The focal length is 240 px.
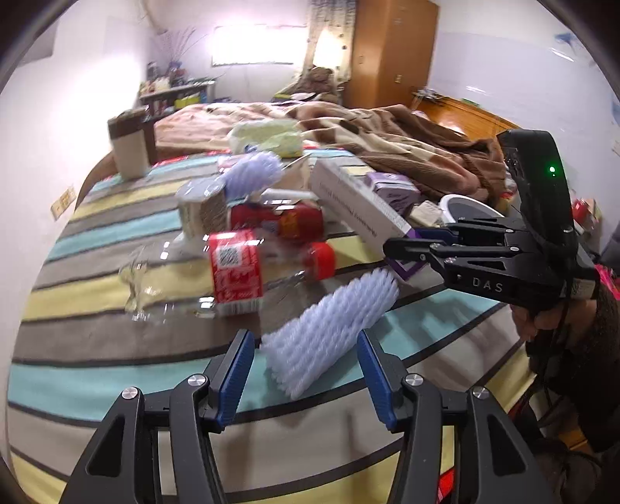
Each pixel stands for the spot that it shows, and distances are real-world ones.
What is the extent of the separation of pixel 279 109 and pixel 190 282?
122.1 cm

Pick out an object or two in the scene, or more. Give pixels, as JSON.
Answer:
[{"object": "pale lilac foam mesh sleeve", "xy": [329, 341]}, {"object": "striped bed", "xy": [96, 322]}]

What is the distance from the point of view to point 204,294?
0.606 ft

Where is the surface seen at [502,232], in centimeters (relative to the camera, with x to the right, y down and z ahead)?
(16.1, -3.3, 14.6)

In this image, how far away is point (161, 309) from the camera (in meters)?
0.168

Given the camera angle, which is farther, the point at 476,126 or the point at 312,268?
the point at 476,126

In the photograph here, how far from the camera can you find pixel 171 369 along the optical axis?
13.6cm

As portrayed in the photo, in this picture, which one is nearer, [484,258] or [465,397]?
[465,397]

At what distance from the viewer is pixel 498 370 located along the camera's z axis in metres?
0.153

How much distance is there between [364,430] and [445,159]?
989 millimetres

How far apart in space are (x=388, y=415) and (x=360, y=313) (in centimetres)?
9.4

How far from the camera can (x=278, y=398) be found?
5.30 inches

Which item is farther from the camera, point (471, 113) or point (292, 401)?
point (471, 113)

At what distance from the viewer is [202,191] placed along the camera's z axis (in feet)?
0.627

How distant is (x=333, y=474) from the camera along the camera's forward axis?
0.333 ft

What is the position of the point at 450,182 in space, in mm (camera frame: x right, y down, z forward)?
(477, -303, 654)

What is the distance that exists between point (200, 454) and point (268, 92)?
9.337ft

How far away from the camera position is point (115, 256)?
0.657ft
